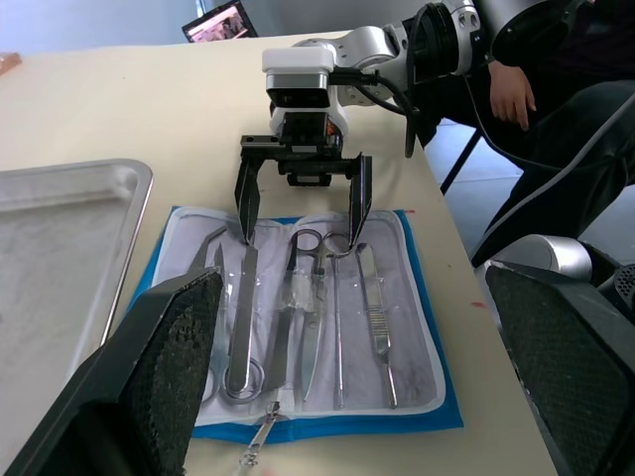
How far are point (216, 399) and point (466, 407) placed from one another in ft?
0.413

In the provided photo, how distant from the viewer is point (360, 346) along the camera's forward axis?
0.218m

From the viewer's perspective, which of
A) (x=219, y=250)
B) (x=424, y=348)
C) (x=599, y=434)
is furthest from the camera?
(x=219, y=250)

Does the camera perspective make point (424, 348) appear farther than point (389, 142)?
No

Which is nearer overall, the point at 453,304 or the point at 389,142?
the point at 453,304

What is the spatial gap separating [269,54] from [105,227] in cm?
19.2

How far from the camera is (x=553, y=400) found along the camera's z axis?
2.91 inches

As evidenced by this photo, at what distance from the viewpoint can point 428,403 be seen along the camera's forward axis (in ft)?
0.630

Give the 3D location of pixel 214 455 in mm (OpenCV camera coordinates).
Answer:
(-49, 103, 183)

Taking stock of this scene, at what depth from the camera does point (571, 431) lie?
6.9 centimetres

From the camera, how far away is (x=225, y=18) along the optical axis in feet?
3.497

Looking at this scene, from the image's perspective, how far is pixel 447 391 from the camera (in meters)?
0.196

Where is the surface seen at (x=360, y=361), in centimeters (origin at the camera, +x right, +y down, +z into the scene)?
(2.3, 6.7, 21.1)

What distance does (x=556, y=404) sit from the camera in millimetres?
73

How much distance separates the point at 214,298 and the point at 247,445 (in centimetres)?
12.4

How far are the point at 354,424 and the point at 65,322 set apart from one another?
195 millimetres

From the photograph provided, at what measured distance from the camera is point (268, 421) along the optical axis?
19.1 centimetres

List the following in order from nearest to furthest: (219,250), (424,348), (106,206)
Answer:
1. (424,348)
2. (219,250)
3. (106,206)

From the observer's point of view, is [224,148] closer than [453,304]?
No

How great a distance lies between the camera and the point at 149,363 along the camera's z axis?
0.202 ft

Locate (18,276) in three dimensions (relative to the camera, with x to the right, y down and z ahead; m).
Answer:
(-0.223, 0.029, 0.287)

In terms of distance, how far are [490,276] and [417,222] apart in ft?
0.626

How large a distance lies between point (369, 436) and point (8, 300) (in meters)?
0.260
